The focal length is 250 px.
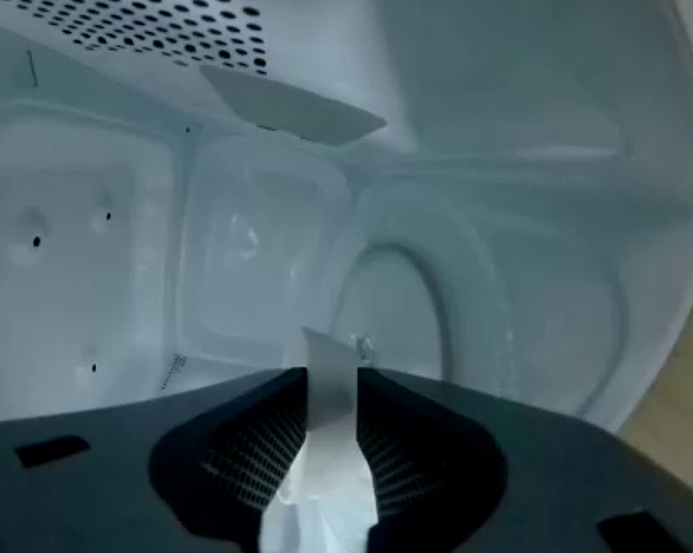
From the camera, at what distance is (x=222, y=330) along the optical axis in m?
0.302

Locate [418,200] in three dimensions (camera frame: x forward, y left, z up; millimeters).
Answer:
(151, -45, 46)

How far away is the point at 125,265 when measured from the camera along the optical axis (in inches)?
7.19

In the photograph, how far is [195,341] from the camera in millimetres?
298

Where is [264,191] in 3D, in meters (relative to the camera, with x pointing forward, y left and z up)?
(0.251, 0.087, 0.089)

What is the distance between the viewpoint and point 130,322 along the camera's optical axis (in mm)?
195

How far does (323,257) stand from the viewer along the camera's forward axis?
0.942 ft

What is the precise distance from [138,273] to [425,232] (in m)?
0.253

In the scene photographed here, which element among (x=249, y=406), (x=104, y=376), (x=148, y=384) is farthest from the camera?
(x=148, y=384)

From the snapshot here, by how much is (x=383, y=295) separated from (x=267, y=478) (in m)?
0.126

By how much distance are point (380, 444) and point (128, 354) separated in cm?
24.3

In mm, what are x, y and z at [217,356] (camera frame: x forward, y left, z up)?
(308, 167, -108)

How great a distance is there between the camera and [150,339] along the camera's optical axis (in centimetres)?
22.9

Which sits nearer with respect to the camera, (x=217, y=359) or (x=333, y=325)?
(x=333, y=325)

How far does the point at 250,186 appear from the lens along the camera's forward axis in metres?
0.246

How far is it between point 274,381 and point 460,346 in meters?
0.080

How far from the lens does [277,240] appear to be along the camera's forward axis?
27.7 centimetres

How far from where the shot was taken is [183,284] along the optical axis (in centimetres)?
26.6

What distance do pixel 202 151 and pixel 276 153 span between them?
7.5cm

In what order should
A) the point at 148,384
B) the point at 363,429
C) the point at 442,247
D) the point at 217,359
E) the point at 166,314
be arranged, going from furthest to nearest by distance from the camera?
the point at 217,359
the point at 166,314
the point at 148,384
the point at 442,247
the point at 363,429

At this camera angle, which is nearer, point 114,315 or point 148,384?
point 114,315

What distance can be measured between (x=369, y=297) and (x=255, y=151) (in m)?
0.178

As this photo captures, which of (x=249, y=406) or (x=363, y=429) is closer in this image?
(x=249, y=406)
